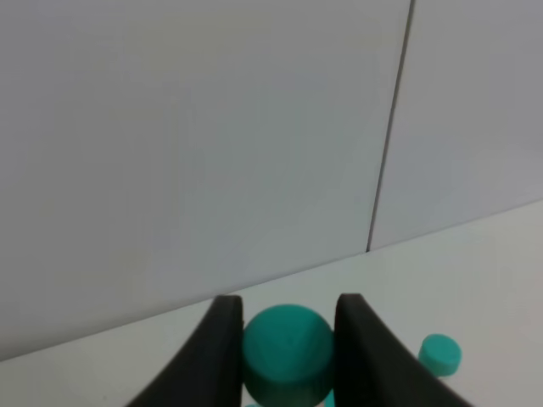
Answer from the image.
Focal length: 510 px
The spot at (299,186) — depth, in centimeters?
46 centimeters
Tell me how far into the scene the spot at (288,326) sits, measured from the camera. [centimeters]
12 centimeters
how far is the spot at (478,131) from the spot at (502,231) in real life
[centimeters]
14 centimeters
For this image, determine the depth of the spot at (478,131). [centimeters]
53 centimeters
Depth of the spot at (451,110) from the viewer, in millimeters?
497 millimeters
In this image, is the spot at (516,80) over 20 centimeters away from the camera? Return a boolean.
true
